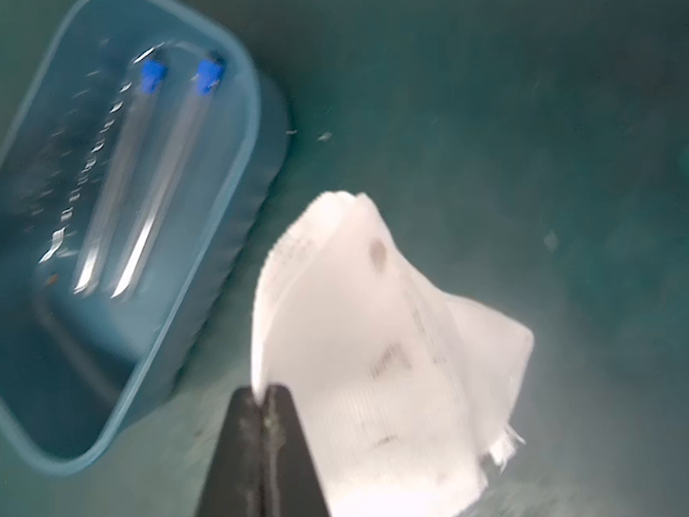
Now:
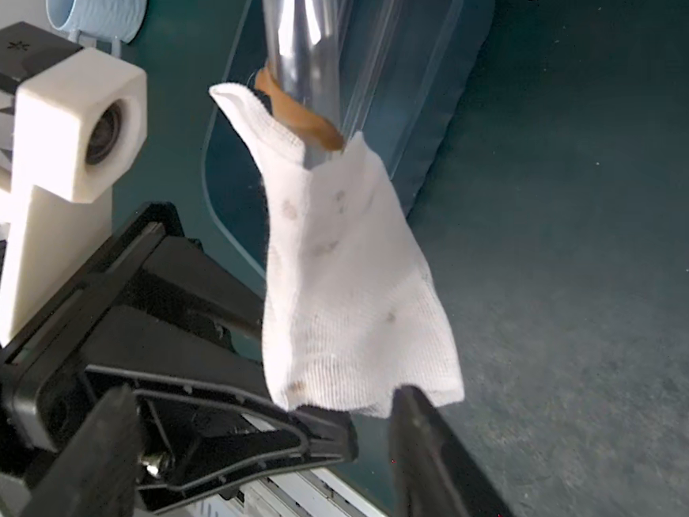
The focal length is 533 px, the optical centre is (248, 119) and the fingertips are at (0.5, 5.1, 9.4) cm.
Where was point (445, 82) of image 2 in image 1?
[233, 214]
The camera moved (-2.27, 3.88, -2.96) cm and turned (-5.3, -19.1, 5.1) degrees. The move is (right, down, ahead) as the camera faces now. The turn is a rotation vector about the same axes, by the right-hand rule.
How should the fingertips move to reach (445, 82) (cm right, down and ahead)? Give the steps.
Same point in image 1: (233, 214)
Lens distortion: small, but non-square pixels can throw off triangulation
Estimated depth ≈ 30.0 cm
Right of the camera ≈ 11.1 cm
Down from the camera ≈ -1.9 cm
Offset = (right, down, depth) - fingertips = (11.1, -1.9, 30.0) - (0.5, 5.1, 9.4) = (10.6, -7.0, 20.6) cm
Between the fingers? no
